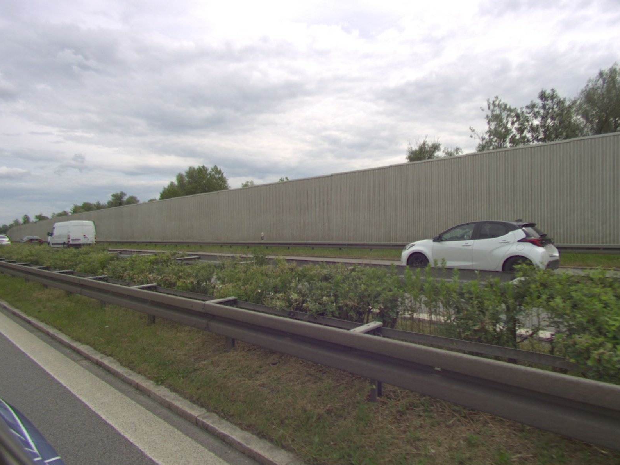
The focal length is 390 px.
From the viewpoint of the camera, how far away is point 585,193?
13.8 meters

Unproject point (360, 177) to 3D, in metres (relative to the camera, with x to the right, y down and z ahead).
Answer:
(2.72, -2.88, 20.97)

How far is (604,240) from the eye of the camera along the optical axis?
753 cm

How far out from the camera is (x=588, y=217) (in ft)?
45.0

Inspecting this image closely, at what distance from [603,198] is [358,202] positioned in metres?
11.0

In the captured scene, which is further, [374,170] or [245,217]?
[245,217]

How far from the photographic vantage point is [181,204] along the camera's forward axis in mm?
35210

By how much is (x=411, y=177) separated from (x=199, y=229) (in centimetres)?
2035

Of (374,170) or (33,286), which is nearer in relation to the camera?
(33,286)

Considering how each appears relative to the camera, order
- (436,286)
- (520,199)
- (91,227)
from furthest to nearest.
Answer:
(91,227) → (520,199) → (436,286)

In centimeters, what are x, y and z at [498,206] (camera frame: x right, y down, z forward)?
(791, -108, 1594)

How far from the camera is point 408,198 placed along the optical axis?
18897mm

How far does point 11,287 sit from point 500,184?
55.0 ft

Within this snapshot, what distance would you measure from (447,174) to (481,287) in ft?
51.0

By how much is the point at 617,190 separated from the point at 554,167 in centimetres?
218

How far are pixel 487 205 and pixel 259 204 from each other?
1563 centimetres

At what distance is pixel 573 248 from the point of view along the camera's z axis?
25.9 feet

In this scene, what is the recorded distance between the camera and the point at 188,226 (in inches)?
1358

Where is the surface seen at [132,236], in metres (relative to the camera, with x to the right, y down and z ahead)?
(-19.27, 0.37, 43.53)

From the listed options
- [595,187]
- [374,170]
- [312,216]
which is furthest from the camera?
[312,216]

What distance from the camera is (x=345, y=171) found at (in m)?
21.6

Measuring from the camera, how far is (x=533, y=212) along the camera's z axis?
1499cm
